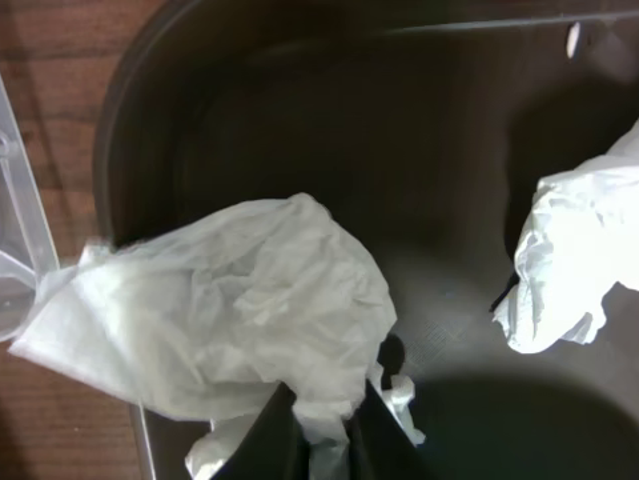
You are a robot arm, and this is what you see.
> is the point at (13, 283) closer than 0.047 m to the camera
no
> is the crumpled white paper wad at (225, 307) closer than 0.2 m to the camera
yes
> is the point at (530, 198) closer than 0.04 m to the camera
no
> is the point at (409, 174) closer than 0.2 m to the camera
yes
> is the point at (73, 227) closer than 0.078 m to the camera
no
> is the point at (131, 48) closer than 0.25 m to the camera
yes
